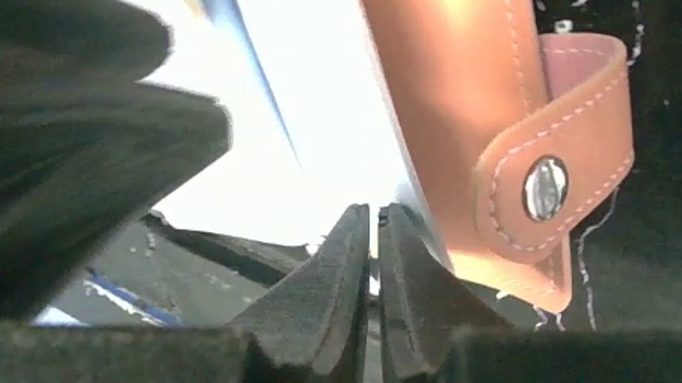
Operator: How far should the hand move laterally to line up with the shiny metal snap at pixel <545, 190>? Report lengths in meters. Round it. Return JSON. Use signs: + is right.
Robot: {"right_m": 0.03}
